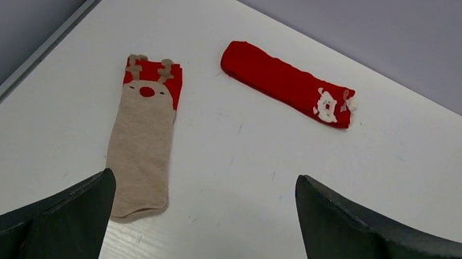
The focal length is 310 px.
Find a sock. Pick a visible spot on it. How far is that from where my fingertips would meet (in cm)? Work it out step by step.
Where the fingertips would meet: pixel (204, 180), depth: about 14.9 cm
Sock: pixel (326, 101), depth: about 52.9 cm
Ahead = object depth - fingertip depth = 52.9 - 14.9 = 38.0 cm
Right of the fingertips: about 19.0 cm
Down from the fingertips: about -8.8 cm
Straight-line distance = sqrt(ahead^2 + right^2 + down^2) = sqrt(38.0^2 + 19.0^2 + (-8.8)^2) = 43.4 cm
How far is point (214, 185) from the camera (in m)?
0.427
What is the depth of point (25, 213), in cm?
9.3
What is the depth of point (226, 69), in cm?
51.1
